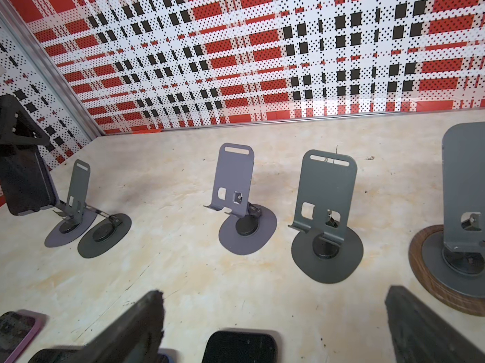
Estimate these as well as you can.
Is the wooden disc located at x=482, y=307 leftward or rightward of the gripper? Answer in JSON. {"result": "right"}
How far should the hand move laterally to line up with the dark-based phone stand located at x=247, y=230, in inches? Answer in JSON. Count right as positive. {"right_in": -1.5}
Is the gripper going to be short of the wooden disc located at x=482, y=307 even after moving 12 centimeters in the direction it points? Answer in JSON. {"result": false}
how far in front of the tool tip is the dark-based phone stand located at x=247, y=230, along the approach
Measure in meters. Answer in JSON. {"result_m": 0.200}
